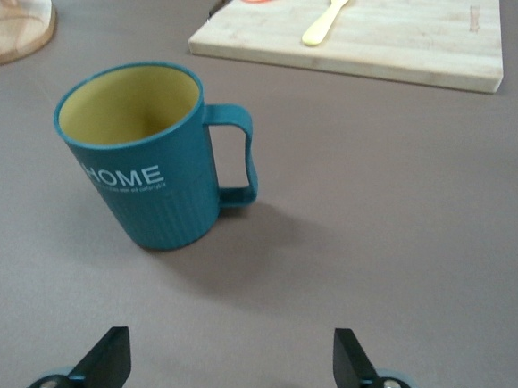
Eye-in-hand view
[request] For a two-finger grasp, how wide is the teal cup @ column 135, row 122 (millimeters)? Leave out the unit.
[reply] 88
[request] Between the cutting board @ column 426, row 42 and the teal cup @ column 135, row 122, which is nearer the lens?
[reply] teal cup
